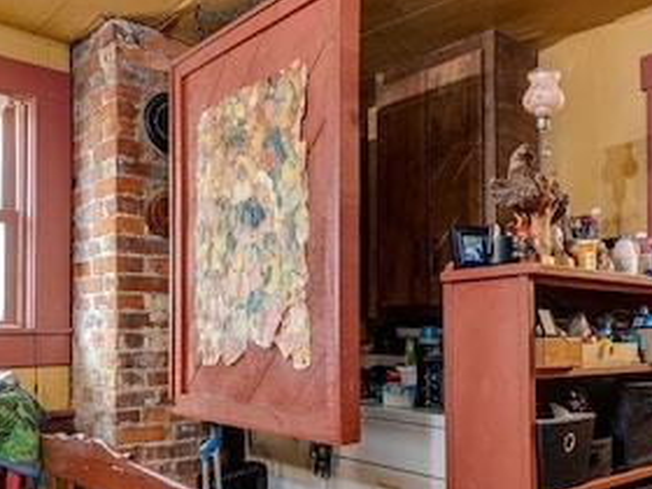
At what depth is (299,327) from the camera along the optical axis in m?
1.85

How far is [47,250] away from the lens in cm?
301

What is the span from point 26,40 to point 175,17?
692 millimetres

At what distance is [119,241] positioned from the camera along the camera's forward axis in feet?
9.19

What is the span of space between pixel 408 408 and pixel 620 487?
75 centimetres

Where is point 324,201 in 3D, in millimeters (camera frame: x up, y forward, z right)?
(107, 1785, 4)

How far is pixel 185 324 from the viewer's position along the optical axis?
8.08ft

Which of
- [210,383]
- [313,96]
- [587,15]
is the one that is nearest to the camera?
[313,96]

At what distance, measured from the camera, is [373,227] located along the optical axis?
320 centimetres

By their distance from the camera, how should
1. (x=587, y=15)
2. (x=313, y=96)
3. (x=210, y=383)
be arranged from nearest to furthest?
(x=313, y=96)
(x=210, y=383)
(x=587, y=15)

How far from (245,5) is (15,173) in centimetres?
124

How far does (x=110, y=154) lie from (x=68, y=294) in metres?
0.67

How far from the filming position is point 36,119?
3056mm

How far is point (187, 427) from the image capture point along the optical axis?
2.91m

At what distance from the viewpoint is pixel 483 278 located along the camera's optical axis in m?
1.88

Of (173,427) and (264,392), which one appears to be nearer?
(264,392)

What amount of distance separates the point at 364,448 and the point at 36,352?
1514 millimetres

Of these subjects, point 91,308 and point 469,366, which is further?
point 91,308

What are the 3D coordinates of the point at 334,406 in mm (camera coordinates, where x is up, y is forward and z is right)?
(-419, 1680, 26)

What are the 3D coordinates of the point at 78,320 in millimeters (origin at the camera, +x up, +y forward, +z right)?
(-345, 3010, -1072)

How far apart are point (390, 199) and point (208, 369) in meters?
1.24

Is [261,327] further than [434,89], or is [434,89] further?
[434,89]

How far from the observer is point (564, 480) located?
1788mm
